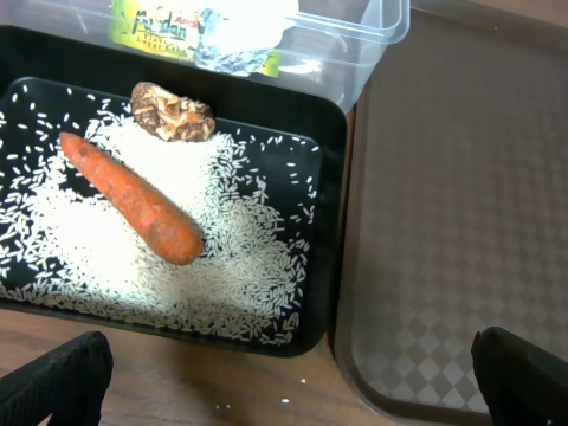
To grasp the black tray near (x=5, y=58), the jaws have to slide left.
To grasp the carrot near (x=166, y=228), the jaws have to slide left.
For the fingertips to be even with the black tray near (x=5, y=58), the arm must advance 23.0 cm.
